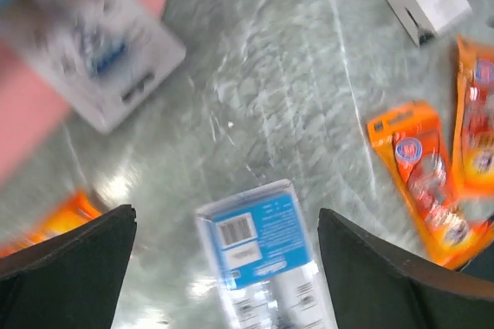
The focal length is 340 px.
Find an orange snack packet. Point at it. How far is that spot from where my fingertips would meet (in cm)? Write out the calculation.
Where the fingertips would meet: at (226, 214), depth ≈ 14.9 cm
Orange snack packet: at (406, 135), depth ≈ 35.2 cm
Forward = object depth - fingertip depth = 35.2 - 14.9 = 20.3 cm
Right of the fingertips ≈ 17.9 cm
Down from the fingertips ≈ -5.8 cm
Straight-line distance = √(forward² + right² + down²) = √(20.3² + 17.9² + (-5.8)²) = 27.7 cm
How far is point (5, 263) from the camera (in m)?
0.083
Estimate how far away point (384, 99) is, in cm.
37.4
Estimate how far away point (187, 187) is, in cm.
32.7
